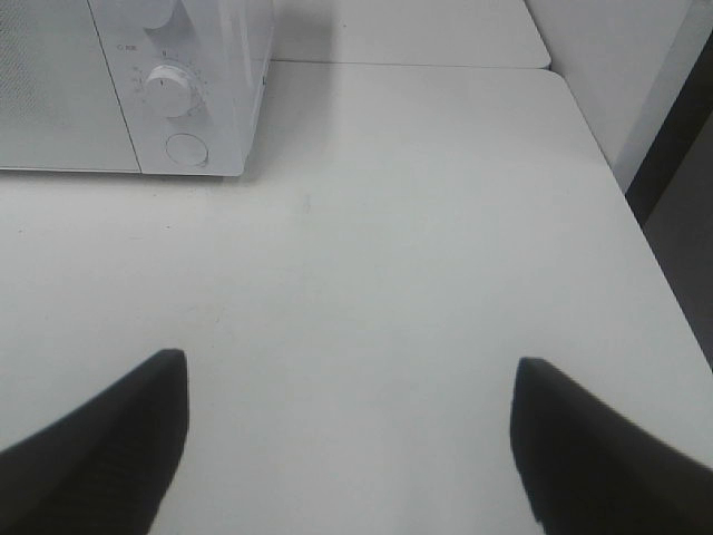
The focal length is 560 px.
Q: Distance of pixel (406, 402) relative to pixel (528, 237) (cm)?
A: 19.2 centimeters
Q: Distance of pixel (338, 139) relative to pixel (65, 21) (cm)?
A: 25.8 centimeters
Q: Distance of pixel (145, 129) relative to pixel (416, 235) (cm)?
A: 24.3 centimeters
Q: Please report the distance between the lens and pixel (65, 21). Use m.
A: 0.395 meters
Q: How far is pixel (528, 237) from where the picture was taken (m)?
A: 0.479 meters
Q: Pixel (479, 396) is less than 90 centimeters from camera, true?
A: Yes
